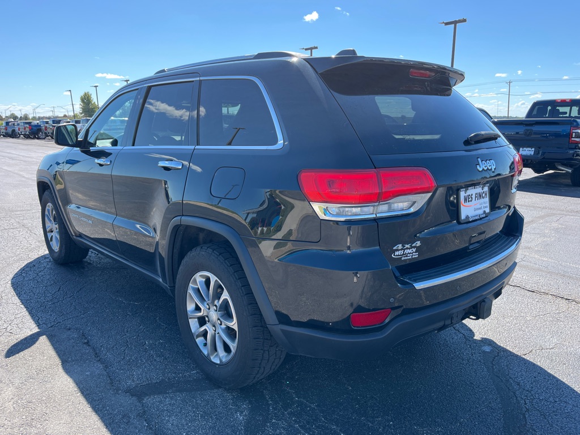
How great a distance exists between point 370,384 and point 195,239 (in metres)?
1.42

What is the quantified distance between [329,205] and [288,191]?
0.73 feet

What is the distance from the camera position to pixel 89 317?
3.64 metres

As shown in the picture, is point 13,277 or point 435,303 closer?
point 435,303

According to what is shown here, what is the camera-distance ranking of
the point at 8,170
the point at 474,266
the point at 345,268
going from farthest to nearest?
the point at 8,170, the point at 474,266, the point at 345,268

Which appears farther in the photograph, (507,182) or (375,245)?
(507,182)

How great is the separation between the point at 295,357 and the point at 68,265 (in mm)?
3117

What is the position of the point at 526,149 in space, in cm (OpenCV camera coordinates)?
(508, -147, 969)

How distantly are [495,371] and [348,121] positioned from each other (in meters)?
1.87

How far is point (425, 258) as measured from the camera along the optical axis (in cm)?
225

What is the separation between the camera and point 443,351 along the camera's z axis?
308 cm

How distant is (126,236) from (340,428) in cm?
214

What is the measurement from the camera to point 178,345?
10.4 feet

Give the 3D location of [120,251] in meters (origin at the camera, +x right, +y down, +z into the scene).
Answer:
(-1.39, 0.28, 3.70)

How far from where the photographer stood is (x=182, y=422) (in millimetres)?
2381

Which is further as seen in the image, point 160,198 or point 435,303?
point 160,198

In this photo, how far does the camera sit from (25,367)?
9.53 feet

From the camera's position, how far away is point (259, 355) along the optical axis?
241 cm

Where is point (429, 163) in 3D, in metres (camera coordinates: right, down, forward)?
(0.68, -0.26, 2.20)

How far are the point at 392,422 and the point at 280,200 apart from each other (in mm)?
1316

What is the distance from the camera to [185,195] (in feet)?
8.84

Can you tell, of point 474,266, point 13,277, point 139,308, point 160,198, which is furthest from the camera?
point 13,277

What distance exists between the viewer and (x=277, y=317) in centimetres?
227
